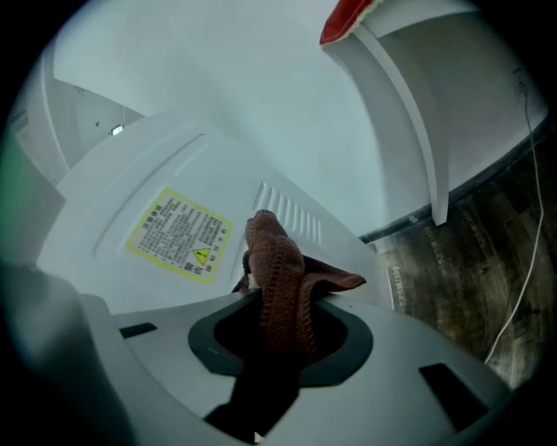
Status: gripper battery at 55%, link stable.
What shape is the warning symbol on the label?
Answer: A triangle.
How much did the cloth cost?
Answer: Can't tell from the photo.
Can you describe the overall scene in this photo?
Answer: A wide-angle, tilted view shows a brown cloth held at a gripper in front of a white appliance-like surface with a yellow-bordered label. White walls or panels surround it, with a bit of something red at the top. On the right, a pale cable runs across a dark wood-look floor.
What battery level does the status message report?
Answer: The gripper battery is at 55%.
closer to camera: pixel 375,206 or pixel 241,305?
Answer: Pixel 241,305.
